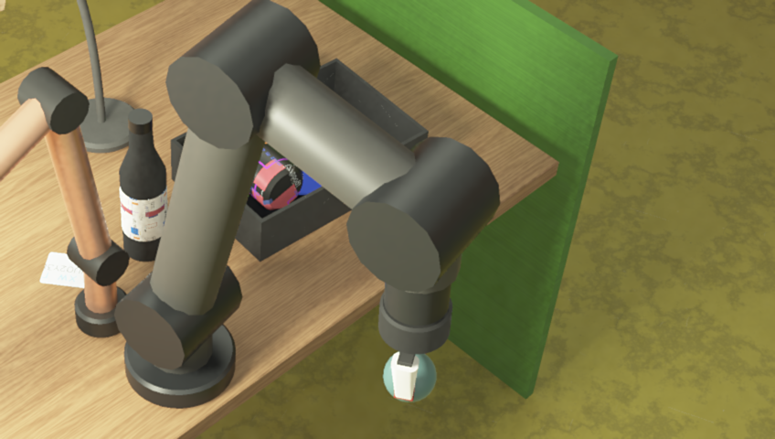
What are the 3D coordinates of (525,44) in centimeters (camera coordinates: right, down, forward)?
(20.5, -25.9, 216.9)

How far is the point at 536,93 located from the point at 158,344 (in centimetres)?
77.5

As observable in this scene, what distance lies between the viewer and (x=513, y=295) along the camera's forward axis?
2492 millimetres

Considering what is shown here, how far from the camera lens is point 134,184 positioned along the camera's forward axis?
1.844 meters

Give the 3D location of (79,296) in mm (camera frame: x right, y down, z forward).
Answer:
(-389, 97, 1845)

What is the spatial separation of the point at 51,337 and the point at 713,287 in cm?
146.1

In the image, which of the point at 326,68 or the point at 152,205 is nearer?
the point at 152,205

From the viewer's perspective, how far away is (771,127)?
126.12 inches

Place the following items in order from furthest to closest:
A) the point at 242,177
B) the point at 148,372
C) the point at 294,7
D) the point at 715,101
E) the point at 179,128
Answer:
1. the point at 715,101
2. the point at 294,7
3. the point at 179,128
4. the point at 148,372
5. the point at 242,177

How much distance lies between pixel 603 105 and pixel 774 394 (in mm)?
822

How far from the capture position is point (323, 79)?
215.7 centimetres

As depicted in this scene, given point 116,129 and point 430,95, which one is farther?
point 430,95

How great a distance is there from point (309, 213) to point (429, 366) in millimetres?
477

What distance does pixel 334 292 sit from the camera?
1935 millimetres

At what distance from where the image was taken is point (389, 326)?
1475 millimetres

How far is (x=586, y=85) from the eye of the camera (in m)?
2.121

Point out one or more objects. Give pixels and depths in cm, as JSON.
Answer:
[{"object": "bottle", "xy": [143, 189], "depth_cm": 184.9}]

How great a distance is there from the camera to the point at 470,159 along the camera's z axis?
1387 mm
